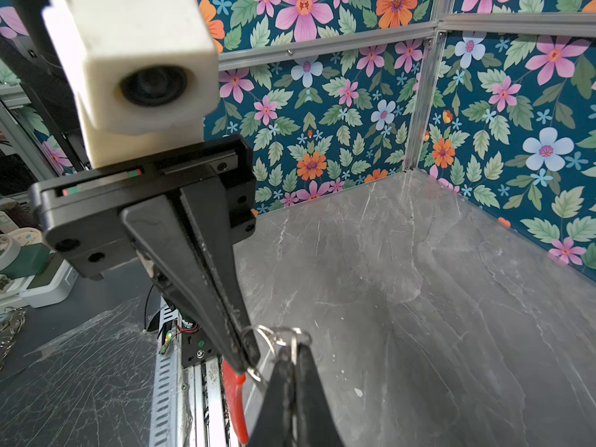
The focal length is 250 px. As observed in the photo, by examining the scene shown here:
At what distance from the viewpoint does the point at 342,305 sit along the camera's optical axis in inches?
20.41

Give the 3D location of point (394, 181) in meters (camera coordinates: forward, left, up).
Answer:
(0.832, -0.317, 0.131)

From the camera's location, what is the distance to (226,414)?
401 mm

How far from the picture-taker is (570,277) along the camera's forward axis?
1.719ft

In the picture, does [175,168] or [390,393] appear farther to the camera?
[390,393]

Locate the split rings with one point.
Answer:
[282, 333]

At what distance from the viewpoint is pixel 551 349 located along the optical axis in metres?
0.43

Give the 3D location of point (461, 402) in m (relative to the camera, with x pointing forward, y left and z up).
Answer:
(0.387, -0.243, -0.250)

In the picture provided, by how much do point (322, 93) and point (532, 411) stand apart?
72.5cm

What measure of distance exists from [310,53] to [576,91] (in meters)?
0.54

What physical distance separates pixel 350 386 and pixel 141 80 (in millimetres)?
467

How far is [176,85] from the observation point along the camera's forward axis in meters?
0.07

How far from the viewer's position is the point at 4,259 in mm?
546

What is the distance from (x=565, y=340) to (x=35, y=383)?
923 mm

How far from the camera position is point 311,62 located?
0.64 metres

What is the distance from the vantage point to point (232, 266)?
112 millimetres

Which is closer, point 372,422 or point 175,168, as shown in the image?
point 175,168

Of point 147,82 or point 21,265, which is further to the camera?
point 21,265
